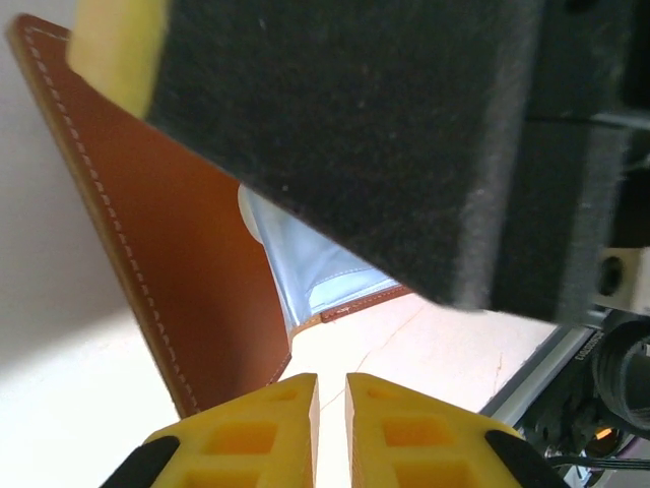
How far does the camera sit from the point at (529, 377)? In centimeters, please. The point at (529, 377) sits 28.7 centimetres from the camera.
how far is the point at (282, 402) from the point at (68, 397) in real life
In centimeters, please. distance from the point at (68, 397) to the point at (282, 402) is roughly 9.5 centimetres
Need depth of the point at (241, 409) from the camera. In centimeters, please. The scene depth at the point at (241, 409) is 7.3 centimetres.
